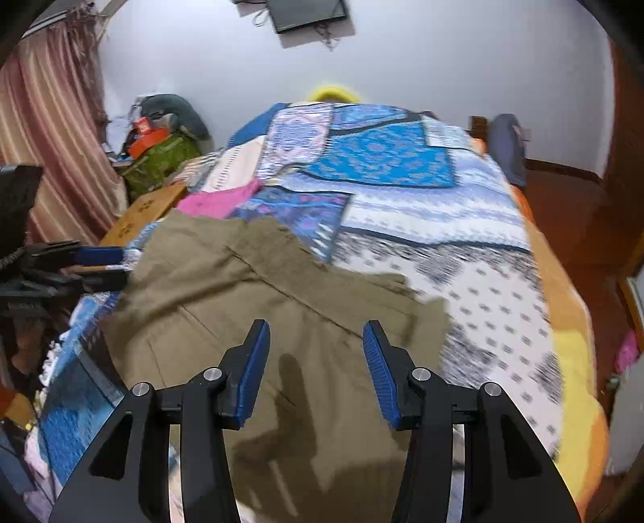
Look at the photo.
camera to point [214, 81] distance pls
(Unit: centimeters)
Its depth is about 117.7 centimeters.

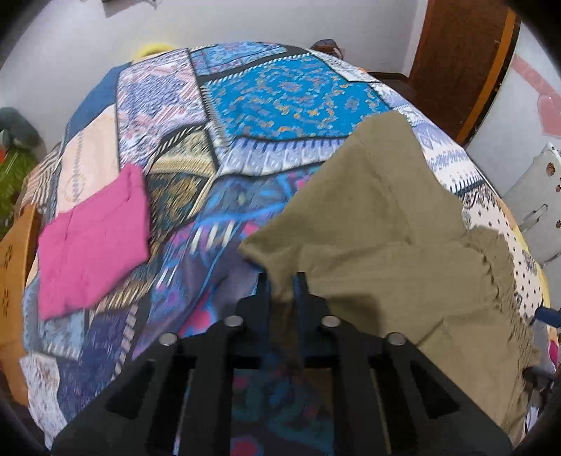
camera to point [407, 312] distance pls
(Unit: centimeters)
Its depth is about 10.6 centimeters.

